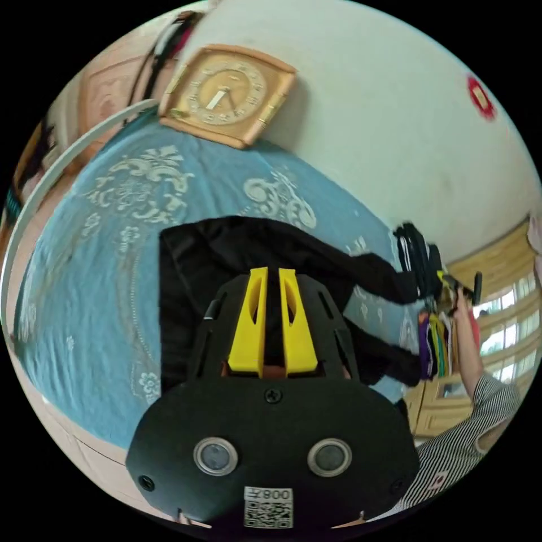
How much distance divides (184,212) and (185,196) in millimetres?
49

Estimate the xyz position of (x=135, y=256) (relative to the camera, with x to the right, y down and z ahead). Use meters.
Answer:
(-0.262, -0.036, 0.232)

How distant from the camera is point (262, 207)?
1.350 ft

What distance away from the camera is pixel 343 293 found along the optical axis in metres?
0.434

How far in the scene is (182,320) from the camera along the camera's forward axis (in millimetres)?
240

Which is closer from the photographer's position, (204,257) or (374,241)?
(204,257)

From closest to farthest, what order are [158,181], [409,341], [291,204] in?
[158,181] < [291,204] < [409,341]

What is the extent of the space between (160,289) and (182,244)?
91 mm

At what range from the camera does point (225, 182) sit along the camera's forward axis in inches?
15.01

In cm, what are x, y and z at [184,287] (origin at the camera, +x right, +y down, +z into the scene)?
(-15.7, 2.0, 25.3)

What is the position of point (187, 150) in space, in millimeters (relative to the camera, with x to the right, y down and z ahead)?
(-265, -385, 352)

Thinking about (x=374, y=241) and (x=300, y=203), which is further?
(x=374, y=241)

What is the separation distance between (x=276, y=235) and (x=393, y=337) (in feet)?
2.139

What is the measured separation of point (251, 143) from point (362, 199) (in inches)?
26.06

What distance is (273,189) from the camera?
0.456 m

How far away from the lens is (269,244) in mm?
352

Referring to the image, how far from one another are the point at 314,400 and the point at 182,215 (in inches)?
14.82

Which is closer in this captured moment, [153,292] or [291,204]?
[153,292]

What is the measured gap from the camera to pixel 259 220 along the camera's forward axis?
0.364 meters

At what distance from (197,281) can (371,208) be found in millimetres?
982

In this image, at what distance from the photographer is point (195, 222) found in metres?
0.311

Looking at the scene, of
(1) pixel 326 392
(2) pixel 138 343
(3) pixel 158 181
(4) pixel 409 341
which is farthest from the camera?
(4) pixel 409 341

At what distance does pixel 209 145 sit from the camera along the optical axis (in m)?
0.398
